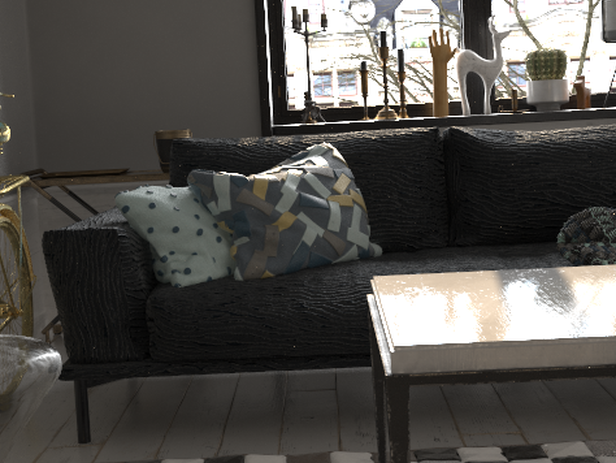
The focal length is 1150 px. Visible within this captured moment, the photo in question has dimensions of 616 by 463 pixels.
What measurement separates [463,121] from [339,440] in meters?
1.94

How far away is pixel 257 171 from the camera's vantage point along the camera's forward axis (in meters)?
3.57

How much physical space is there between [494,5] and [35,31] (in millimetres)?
31709

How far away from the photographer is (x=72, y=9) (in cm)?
462

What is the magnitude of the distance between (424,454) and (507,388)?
0.75 meters

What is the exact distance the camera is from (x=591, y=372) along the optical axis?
1.75 meters

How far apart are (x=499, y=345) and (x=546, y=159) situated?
1.87 metres

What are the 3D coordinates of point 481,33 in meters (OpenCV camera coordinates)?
(0.73, -0.83, 4.81)

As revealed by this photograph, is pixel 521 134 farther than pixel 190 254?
Yes

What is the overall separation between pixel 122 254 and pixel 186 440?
0.53 m

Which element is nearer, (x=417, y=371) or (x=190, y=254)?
(x=417, y=371)

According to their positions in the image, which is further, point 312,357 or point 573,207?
point 573,207

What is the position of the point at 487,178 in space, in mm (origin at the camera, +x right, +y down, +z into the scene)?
(555, -163, 3558)

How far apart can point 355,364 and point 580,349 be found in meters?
1.33

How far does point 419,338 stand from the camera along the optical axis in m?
1.81

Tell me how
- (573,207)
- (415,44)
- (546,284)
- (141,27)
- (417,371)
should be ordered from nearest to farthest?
(417,371), (546,284), (573,207), (141,27), (415,44)

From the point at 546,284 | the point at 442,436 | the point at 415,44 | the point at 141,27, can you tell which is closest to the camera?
the point at 546,284

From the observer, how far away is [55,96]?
466cm

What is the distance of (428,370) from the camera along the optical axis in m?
1.77

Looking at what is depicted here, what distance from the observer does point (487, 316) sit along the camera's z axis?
1.96 meters

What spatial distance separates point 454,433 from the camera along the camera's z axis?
3042 millimetres

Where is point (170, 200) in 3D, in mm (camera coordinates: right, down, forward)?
(-388, -87, 3242)

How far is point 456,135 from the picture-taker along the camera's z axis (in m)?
3.61
